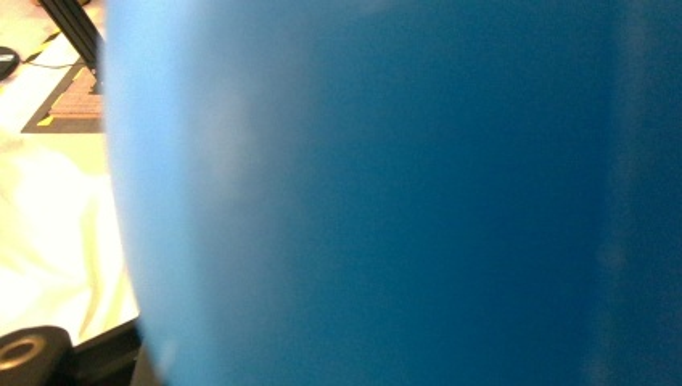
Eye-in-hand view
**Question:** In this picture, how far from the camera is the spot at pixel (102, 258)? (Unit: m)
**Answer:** 0.306

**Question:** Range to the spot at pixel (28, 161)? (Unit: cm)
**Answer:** 35.0

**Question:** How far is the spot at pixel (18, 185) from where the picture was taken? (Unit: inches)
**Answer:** 13.0

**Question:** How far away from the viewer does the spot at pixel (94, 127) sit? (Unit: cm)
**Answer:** 131.6

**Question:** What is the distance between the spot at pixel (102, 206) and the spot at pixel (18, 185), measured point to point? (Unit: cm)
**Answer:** 8.3

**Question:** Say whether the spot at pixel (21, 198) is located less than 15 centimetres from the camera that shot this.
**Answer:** no

